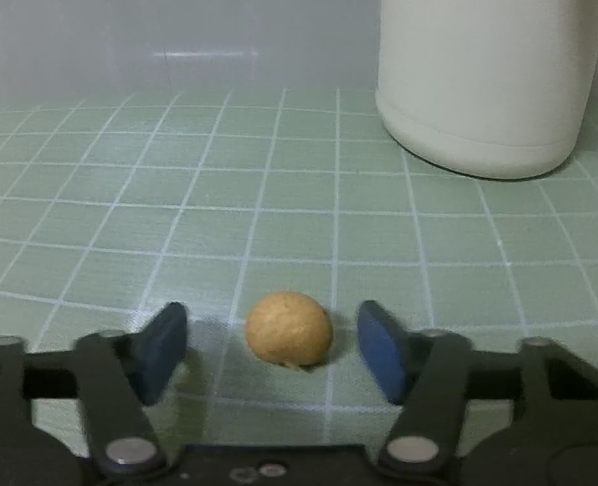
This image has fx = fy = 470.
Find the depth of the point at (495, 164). 235 millimetres.
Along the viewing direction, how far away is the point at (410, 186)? 243 millimetres.
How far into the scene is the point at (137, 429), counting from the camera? 63 millimetres.
